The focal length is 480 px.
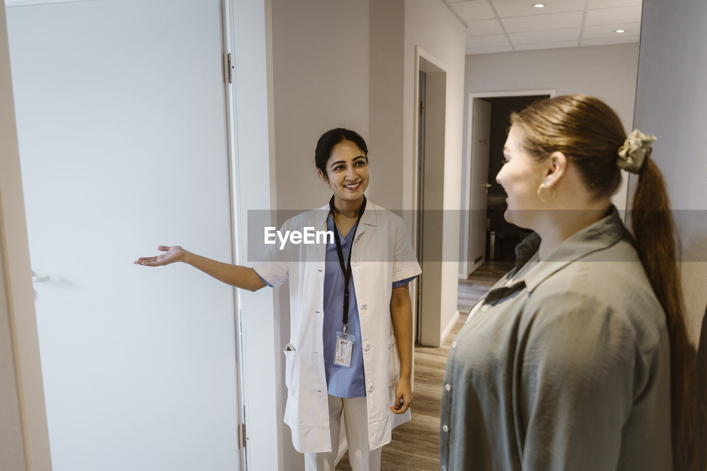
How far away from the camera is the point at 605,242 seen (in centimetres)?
88

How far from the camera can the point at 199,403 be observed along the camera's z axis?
192 cm

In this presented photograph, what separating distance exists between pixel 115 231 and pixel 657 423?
1741mm

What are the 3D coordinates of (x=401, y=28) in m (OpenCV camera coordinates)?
(0.26, -1.13, 2.62)

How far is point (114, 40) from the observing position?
1.70 meters

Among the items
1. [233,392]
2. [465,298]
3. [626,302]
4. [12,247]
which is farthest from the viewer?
[465,298]

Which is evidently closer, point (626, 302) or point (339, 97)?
point (626, 302)

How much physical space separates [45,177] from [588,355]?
5.97 feet

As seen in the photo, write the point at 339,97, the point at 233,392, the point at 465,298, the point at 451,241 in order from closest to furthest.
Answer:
1. the point at 233,392
2. the point at 339,97
3. the point at 451,241
4. the point at 465,298

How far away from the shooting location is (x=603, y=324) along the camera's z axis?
82 cm

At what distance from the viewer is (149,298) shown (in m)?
1.84

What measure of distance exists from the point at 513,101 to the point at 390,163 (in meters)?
5.45

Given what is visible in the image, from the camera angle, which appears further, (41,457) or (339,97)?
(339,97)

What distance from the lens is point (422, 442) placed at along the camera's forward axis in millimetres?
2621

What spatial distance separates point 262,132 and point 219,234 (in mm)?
420

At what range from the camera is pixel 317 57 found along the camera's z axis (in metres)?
2.10

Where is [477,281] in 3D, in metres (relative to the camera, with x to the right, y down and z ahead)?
(1.53, 0.57, 5.93)

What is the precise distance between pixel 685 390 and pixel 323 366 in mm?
1065

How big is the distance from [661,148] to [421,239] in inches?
106

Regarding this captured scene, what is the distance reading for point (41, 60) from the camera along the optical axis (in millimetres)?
1681

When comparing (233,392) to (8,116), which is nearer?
(8,116)

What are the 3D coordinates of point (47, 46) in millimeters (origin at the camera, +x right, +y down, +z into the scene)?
(-1066, -658, 1674)

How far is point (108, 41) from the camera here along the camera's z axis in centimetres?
170
